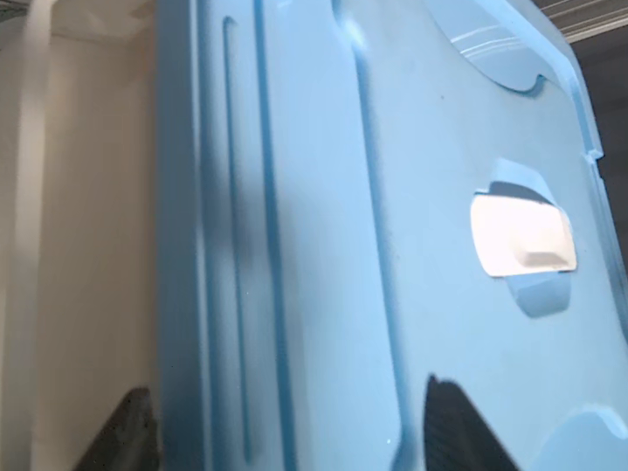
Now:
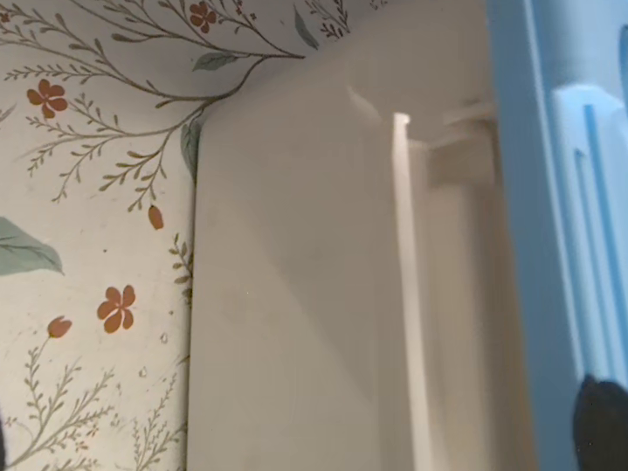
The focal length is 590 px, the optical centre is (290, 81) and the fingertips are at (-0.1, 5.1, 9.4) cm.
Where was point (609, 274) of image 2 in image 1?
[265, 147]
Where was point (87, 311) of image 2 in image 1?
out of view
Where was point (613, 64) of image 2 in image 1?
out of view
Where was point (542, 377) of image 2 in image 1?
[166, 245]
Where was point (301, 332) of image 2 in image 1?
[36, 273]
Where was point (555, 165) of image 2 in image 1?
[200, 31]
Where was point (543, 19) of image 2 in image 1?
out of view
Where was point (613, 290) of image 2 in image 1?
[271, 163]
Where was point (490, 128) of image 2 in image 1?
[155, 6]
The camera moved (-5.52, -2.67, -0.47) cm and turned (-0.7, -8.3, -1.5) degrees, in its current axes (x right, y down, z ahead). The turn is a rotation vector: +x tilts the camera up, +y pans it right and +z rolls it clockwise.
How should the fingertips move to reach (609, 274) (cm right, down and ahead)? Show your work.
Same point in image 1: (265, 147)
Lens distortion: small
Without the rotation = (265, 147) rotated by (0.7, 8.3, 1.5) degrees = (349, 140)
Shift in x = 349 - 609 = -260 px
Pixels from centre = 349 - 290 = 59 px
Depth = (focal length × move right - pixels from centre × move ahead) / shift = (590 × (-5.52) - 59 × (-0.47)) / (-260) = (-3256.8 - (-27.73)) / (-260) = -3229.07 / (-260) = 12.4 cm
Right of the camera ≈ 6.7 cm
Down from the camera ≈ 3.8 cm
From the fingertips = (right, down, depth) - fingertips = (6.7, 3.8, 12.4) - (-0.1, 5.1, 9.4) = (6.8, -1.3, 3.0) cm
Is that point where the fingertips would close? no
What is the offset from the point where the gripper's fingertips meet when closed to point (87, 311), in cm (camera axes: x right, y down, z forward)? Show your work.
Same point in image 1: out of view, so can't triangulate
Estimated depth ≈ 22.1 cm
Right of the camera ≈ -7.6 cm
Down from the camera ≈ 8.0 cm
From the fingertips = (right, down, depth) - fingertips = (-7.6, 8.0, 22.1) - (-0.1, 5.1, 9.4) = (-7.5, 2.9, 12.7) cm
Is that point where the fingertips would close? no
